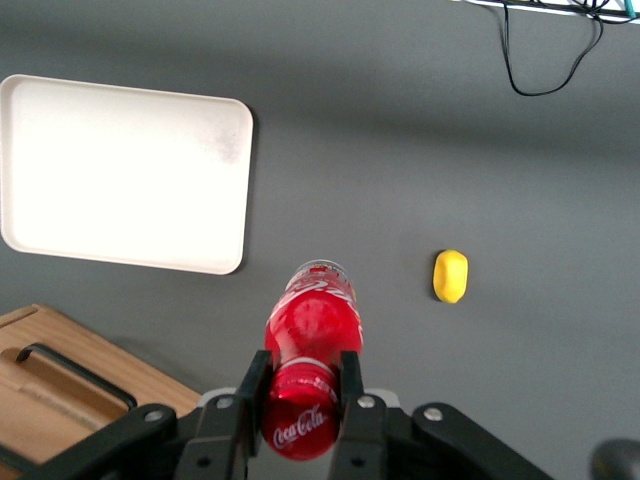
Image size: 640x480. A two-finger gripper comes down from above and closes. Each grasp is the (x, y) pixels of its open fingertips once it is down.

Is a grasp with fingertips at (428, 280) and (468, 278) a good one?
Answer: Yes

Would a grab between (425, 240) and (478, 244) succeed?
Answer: No

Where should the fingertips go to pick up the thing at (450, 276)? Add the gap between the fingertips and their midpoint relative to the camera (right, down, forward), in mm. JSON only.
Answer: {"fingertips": [[422, 270], [475, 274]], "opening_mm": 84, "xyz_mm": [193, 50, 599]}

